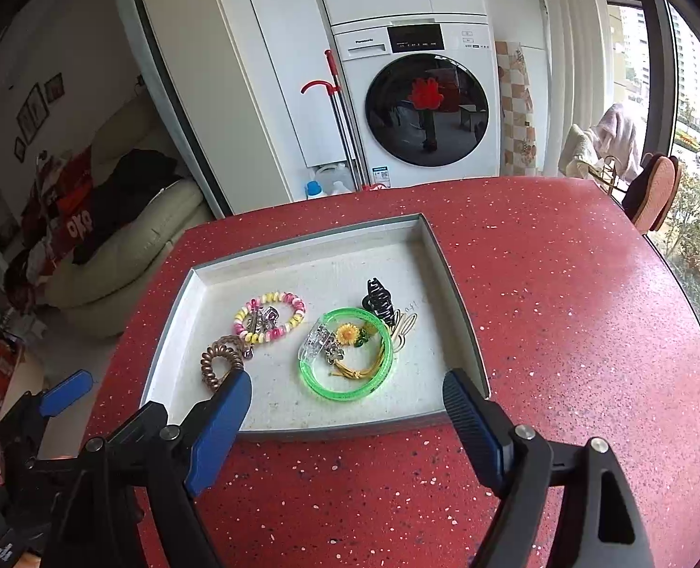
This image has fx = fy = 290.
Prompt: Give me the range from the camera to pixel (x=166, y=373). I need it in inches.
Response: Looks like 9.9 in.

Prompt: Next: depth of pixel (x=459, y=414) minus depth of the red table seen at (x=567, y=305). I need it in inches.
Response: Around -5.1 in, I think.

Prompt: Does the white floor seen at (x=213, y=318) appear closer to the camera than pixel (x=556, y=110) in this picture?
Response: Yes.

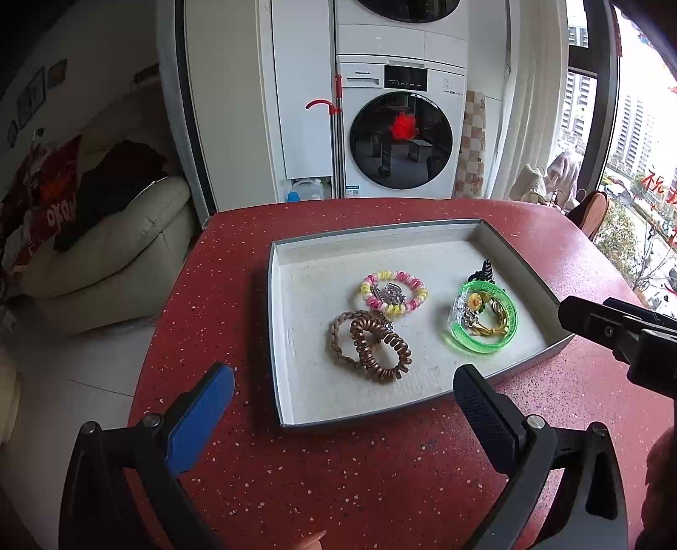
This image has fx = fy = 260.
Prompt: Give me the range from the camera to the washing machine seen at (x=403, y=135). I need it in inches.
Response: Looks like 42.2 in.

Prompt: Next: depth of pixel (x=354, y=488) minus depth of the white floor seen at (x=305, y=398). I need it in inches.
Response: Around -2.2 in, I think.

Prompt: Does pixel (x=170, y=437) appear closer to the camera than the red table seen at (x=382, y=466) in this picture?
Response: Yes.

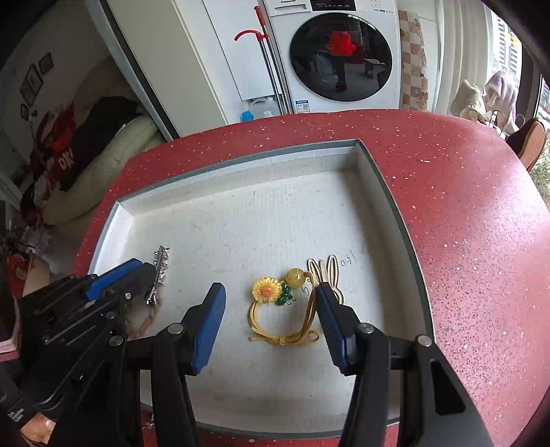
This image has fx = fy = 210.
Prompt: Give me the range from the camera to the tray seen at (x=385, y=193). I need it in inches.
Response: Looks like 5.3 in.

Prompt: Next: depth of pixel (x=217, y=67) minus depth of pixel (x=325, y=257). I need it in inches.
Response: Around 22.1 in, I think.

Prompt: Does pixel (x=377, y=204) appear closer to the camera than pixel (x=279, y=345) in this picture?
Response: No.

